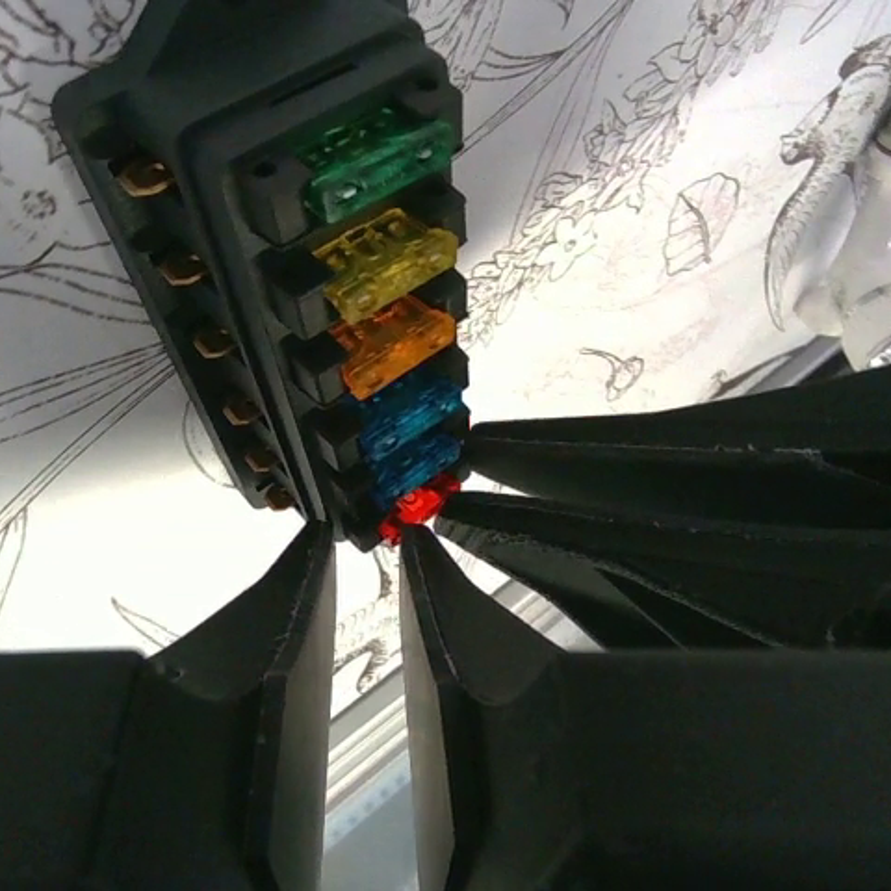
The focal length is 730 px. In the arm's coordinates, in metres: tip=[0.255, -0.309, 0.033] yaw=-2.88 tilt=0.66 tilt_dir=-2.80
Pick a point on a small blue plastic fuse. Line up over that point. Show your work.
Small blue plastic fuse: at (409, 407)
Where the gripper would land: (345, 535)
Error right in the picture ≈ 0.010 m
Error up in the picture ≈ 0.036 m
Picture right, in the arm's axes = (cos(yaw), sin(yaw)) = (cos(-2.88), sin(-2.88)) = (-0.966, -0.259)
Picture up, in the arm's axes = (-sin(yaw), cos(yaw)) = (0.259, -0.966)
Move = error right × picture right + error up × picture up = 0.010 × (-0.966, -0.259) + 0.036 × (0.259, -0.966) = (0.000, -0.037) m
Target = tip + move = (0.255, -0.309) + (0.000, -0.037) = (0.255, -0.346) m
Length of the move = √(0.000² + (-0.037)²) = 0.037 m
Lined up before moving (within 0.02 m)? 0.037 ≥ 0.02, so no
